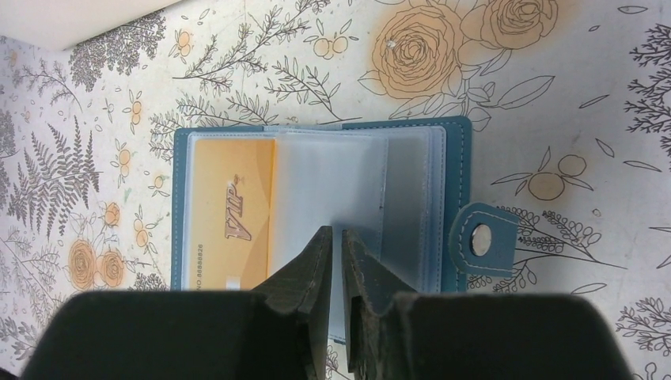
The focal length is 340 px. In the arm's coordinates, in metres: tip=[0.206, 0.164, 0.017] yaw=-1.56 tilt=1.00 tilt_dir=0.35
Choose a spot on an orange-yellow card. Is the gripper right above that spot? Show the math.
Orange-yellow card: at (231, 180)
Where the gripper would land: (342, 235)
Gap right in the picture ≈ -0.059 m
Gap up in the picture ≈ 0.027 m
Picture right, in the arm's axes = (cos(yaw), sin(yaw)) = (cos(-1.56), sin(-1.56)) = (0.011, -1.000)
Picture up, in the arm's axes = (-sin(yaw), cos(yaw)) = (1.000, 0.011)
Move = gap right × picture right + gap up × picture up = -0.059 × (0.011, -1.000) + 0.027 × (1.000, 0.011) = (0.026, 0.059) m
Target = tip + move = (0.206, 0.164) + (0.026, 0.059) = (0.232, 0.223) m
Distance to move = √(0.026² + 0.059²) = 0.064 m
Lined up (within 0.02 m)? 0.064 ≥ 0.02, so no
